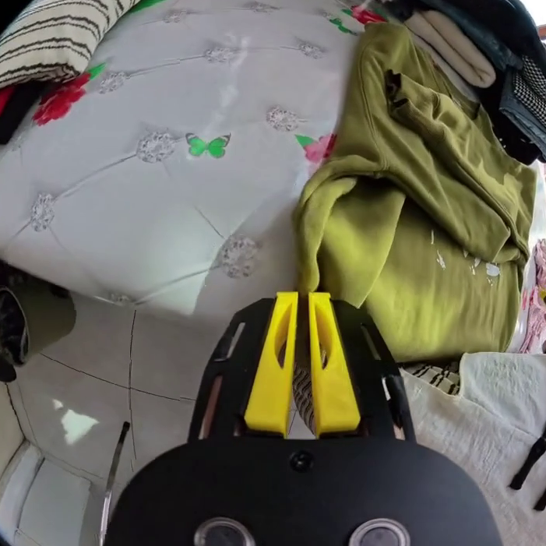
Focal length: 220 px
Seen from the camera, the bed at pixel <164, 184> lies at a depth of 15 cm.
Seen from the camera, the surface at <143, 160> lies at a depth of 14 cm.
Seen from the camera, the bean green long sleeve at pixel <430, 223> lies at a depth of 21 cm.
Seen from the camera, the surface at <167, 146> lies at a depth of 15 cm.
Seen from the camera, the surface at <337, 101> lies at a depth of 18 cm.
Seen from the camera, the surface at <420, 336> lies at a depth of 19 cm.
